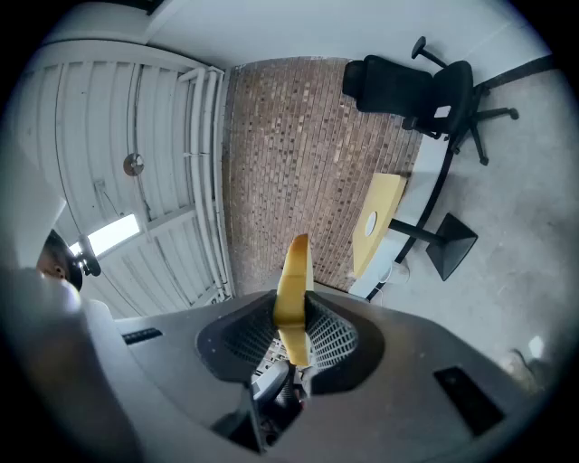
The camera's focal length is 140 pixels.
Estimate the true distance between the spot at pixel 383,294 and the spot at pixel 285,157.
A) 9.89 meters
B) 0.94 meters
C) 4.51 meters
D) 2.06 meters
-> D
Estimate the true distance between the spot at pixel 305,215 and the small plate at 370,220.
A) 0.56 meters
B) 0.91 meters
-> B
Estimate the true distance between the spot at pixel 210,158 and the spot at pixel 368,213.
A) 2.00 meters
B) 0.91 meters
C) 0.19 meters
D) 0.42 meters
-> A
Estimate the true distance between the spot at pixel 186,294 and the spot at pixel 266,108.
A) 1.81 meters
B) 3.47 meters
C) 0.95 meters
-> B
